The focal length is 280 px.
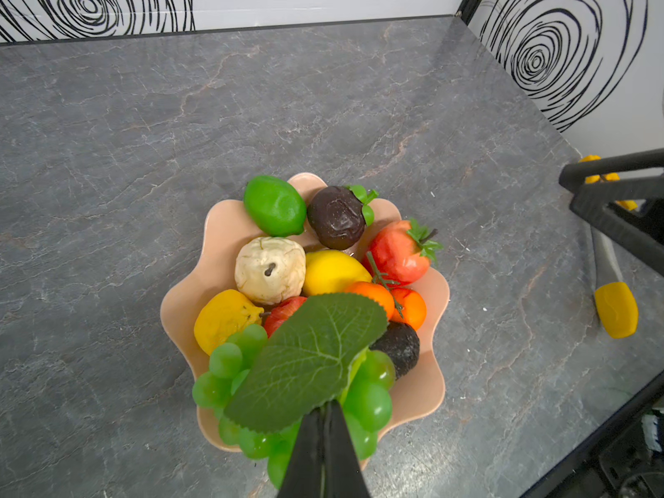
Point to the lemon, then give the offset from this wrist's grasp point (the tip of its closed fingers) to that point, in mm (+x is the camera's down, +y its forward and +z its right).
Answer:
[331,272], offset (-31, 168, 2)

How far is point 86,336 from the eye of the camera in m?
0.254

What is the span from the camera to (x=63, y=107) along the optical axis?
13.76 inches

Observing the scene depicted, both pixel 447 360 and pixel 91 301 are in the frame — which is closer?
pixel 91 301

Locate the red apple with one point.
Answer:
[284,310]

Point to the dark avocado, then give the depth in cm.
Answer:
(398, 349), 22.6 cm

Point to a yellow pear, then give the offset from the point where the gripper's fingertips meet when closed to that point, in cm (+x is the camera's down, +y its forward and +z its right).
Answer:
(223, 318), offset (-0.2, 11.9, -8.1)

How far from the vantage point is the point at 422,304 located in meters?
0.269

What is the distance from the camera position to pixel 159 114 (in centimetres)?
37.5

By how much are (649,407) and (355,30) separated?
695 mm

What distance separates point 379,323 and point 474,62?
67.7 cm

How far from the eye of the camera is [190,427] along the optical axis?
0.243 metres

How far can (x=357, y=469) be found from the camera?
0.207 feet

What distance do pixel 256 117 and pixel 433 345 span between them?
37.4 cm

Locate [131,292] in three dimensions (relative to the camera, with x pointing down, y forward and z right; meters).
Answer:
(0.042, 0.277, -0.205)

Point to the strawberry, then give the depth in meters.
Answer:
(396, 252), 0.258 meters

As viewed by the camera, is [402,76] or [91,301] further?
[402,76]

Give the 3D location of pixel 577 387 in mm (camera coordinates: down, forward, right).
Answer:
(154, 336, 291)

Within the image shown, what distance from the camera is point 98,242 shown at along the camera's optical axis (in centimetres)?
29.1

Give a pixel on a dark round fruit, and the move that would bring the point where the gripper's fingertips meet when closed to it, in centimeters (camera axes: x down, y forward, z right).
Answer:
[335, 218], offset (-7.8, 16.5, 0.6)

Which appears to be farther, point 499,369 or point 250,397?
point 499,369

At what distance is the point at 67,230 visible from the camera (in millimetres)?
289

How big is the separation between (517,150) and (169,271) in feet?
1.867
